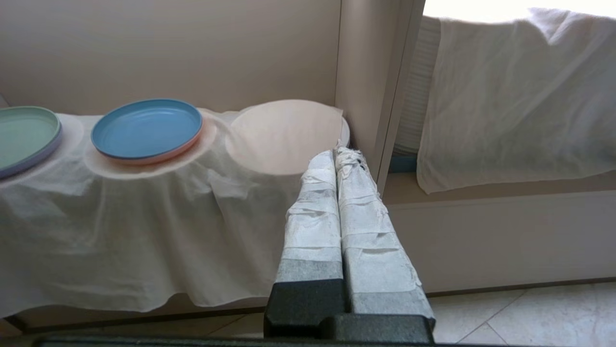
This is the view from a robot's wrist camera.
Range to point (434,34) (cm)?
48.1
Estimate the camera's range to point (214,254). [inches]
23.1
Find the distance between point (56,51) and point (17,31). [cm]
6.8
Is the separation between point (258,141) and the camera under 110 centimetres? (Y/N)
Y
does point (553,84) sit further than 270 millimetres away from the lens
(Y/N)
Y
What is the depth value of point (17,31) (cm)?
63.9
